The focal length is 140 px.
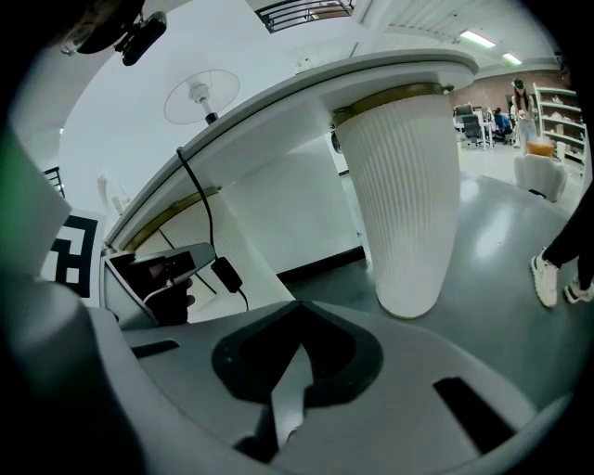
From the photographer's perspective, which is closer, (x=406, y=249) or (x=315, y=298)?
(x=406, y=249)

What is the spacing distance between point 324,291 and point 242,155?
76.0cm

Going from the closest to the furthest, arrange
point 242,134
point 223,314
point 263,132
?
point 242,134 → point 263,132 → point 223,314

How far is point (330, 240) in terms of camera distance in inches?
31.58

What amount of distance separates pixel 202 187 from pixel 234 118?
0.268 meters

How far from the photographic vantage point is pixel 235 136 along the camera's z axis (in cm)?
14.6

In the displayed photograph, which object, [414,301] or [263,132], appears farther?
[414,301]

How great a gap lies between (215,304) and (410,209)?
53.9 cm

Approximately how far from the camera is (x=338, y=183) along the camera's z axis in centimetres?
65.3

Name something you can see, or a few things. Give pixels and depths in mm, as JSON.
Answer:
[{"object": "dangling block", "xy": [226, 275], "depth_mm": 203}]

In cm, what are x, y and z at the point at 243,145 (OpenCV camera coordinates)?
(-8.9, -14.2, 19.3)

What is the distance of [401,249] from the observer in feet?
1.015

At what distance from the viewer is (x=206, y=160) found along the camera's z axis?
0.163 m

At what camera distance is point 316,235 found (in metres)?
0.786

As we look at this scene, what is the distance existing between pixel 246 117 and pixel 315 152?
526 millimetres

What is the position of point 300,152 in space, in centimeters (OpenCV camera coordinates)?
(0.3, -37.5, 58.8)

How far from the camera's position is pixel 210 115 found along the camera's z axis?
0.838ft

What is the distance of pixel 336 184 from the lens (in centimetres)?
65.5
